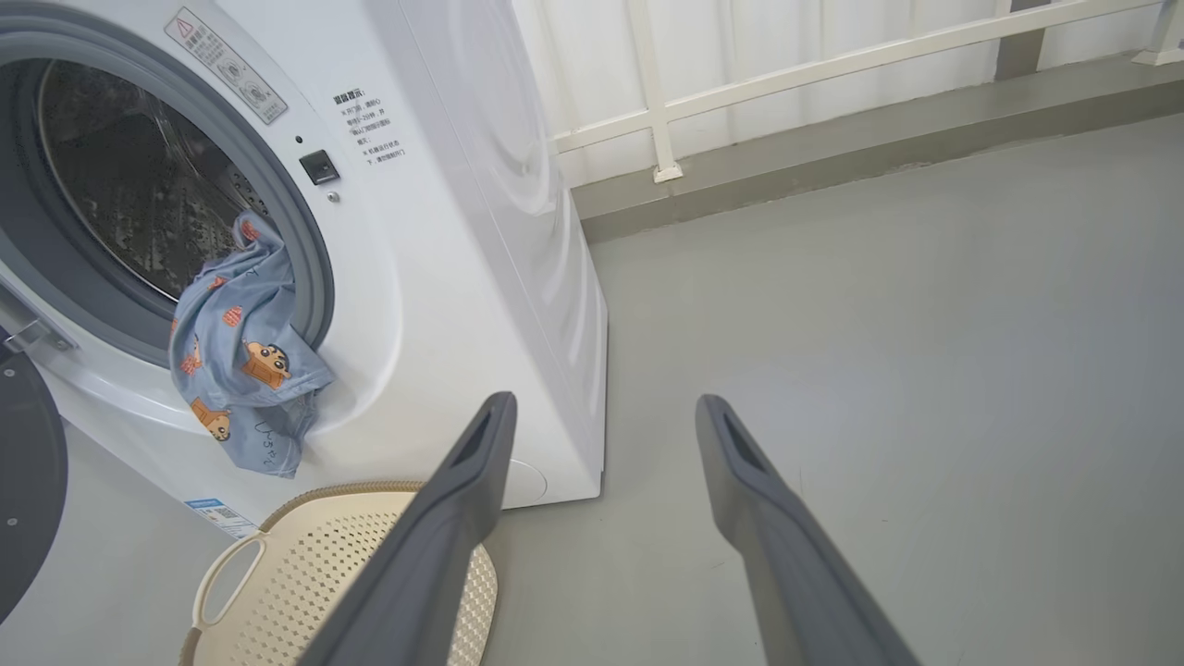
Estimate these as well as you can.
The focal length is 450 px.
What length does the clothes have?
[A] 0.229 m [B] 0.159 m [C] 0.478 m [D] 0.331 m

A

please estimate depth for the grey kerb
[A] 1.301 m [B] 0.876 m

B

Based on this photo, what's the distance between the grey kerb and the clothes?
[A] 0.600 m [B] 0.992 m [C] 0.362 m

B

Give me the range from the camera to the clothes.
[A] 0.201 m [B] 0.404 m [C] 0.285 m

B

